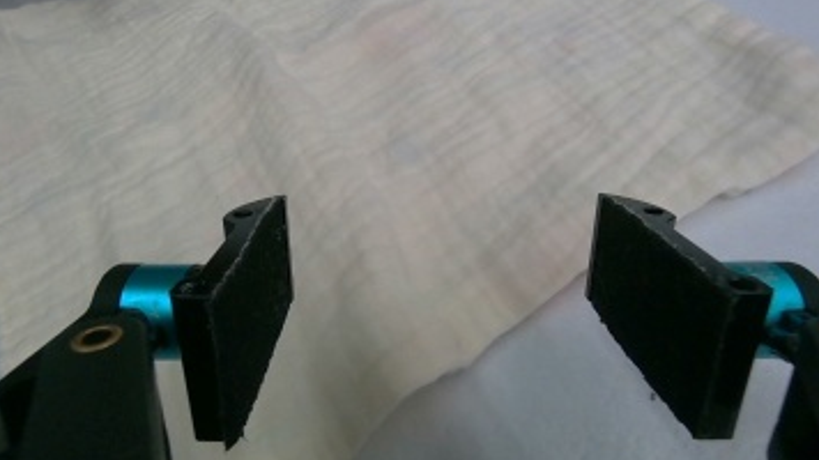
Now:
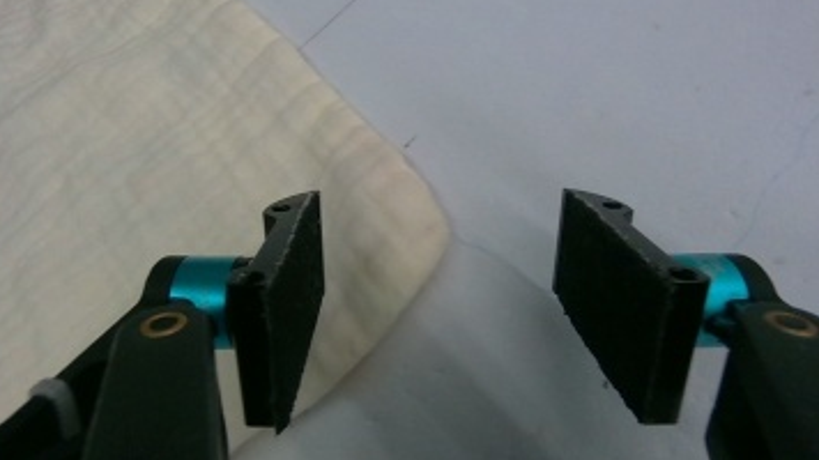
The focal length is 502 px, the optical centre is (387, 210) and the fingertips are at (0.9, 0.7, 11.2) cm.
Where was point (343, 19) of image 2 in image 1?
out of view
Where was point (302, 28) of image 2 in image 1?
out of view
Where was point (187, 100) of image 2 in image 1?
[589, 0]
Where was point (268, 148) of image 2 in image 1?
[674, 36]
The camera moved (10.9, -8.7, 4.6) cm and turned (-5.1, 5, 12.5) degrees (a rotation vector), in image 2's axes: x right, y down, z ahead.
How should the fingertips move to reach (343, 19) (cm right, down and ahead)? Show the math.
In image 1: out of view, so can't triangulate
Estimated depth ≈ 16.3 cm
Right of the camera = (x − centre x) × depth / focal length = (343 − 387) × 16.3 / 502 = -1.4 cm
Down from the camera = (y − centre y) × depth / focal length = (19 − 210) × 16.3 / 502 = -6.2 cm
From the fingertips = (right, down, depth) − fingertips = (-1.4, -6.2, 16.3) − (0.9, 0.7, 11.2) = (-2.3, -6.9, 5.1) cm
If I closed now, would that point be between the fingertips? no
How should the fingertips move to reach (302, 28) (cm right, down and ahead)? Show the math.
In image 1: out of view, so can't triangulate
Estimated depth ≈ 16.5 cm
Right of the camera = (x − centre x) × depth / focal length = (302 − 387) × 16.5 / 502 = -2.8 cm
Down from the camera = (y − centre y) × depth / focal length = (28 − 210) × 16.5 / 502 = -6.0 cm
From the fingertips = (right, down, depth) − fingertips = (-2.8, -6.0, 16.5) − (0.9, 0.7, 11.2) = (-3.7, -6.7, 5.3) cm
If I closed now, would that point be between the fingertips? no
